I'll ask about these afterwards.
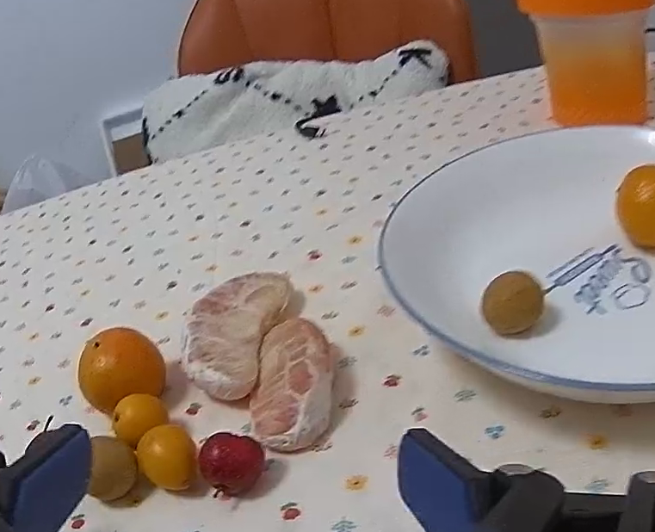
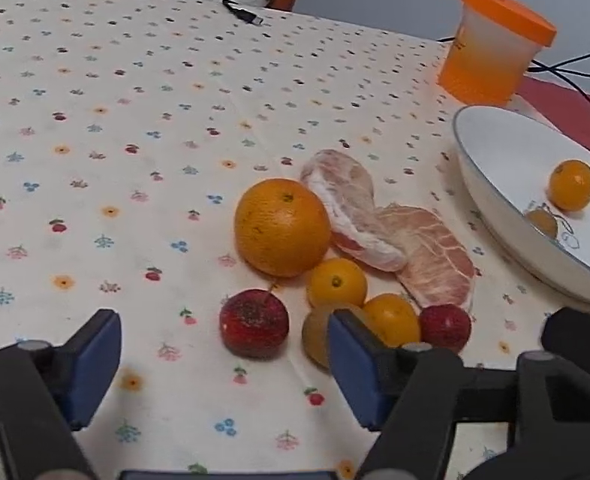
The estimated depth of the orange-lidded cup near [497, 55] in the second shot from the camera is 49.0 centimetres.
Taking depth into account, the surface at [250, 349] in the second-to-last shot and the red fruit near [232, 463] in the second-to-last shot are 7.3 centimetres apart.
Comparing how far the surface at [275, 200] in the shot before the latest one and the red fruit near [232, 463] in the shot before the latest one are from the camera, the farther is the surface at [275, 200] in the shot before the latest one.
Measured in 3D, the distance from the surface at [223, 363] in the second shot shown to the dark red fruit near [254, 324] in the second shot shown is 1.9 centimetres.
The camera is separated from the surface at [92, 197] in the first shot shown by 56.2 centimetres.
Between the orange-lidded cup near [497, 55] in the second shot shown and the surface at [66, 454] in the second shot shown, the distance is 52.0 centimetres.
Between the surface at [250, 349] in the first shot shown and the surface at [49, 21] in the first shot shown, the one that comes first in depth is the surface at [250, 349] in the first shot shown.
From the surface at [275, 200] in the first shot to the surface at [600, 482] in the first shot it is 31.0 centimetres.
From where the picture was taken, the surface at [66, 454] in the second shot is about 6.7 centimetres away.
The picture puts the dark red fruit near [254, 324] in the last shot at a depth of 20.1 centimetres.
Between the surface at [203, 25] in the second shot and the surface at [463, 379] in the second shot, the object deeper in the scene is the surface at [203, 25] in the second shot.
